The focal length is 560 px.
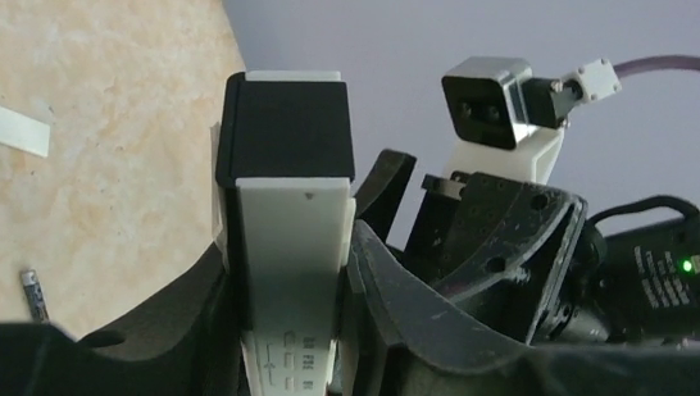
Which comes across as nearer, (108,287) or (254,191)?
(254,191)

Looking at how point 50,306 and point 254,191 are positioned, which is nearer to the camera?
point 254,191

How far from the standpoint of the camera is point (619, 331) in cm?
28.7

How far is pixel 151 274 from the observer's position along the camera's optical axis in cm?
51.8

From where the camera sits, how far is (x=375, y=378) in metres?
0.089

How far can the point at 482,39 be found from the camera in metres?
0.754

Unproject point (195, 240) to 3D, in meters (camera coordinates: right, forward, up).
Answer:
(-0.169, 0.594, -0.046)

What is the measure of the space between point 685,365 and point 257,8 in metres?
0.827

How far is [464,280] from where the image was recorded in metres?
0.225

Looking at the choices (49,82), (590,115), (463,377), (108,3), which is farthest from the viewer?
(590,115)

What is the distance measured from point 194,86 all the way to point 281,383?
22.00 inches

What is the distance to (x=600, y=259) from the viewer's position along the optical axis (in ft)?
0.951

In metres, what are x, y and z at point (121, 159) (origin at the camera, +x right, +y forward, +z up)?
(-0.216, 0.502, 0.036)

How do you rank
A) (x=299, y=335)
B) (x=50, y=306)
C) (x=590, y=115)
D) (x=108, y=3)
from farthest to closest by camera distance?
1. (x=590, y=115)
2. (x=108, y=3)
3. (x=50, y=306)
4. (x=299, y=335)

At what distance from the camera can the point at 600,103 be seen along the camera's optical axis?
0.753 m

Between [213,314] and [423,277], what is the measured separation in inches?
7.77

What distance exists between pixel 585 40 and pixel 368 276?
0.720m

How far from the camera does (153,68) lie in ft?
1.877

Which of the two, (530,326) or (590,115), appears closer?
(530,326)

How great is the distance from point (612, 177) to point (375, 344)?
2.579 feet

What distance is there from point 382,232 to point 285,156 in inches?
8.25

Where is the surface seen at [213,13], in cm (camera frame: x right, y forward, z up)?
(-18.6, 72.2, 25.0)

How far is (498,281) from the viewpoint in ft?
0.754
